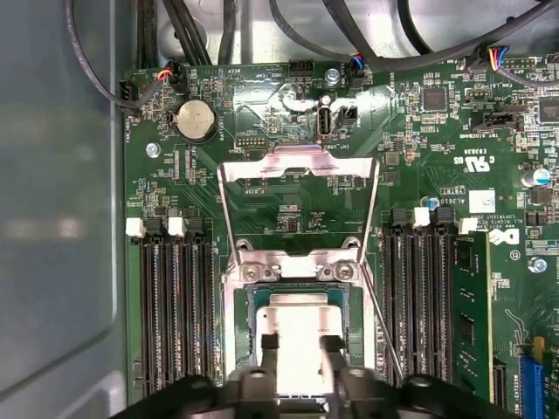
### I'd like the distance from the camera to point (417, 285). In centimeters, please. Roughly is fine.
17 cm

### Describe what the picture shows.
A dark gripper reaches in over a green motherboard with an open metal CPU bracket in the middle, memory slots on both sides, and cables running along the top.

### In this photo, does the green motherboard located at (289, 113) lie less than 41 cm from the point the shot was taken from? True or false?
True

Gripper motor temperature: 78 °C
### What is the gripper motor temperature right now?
The gripper motor temperature is 78 °C.

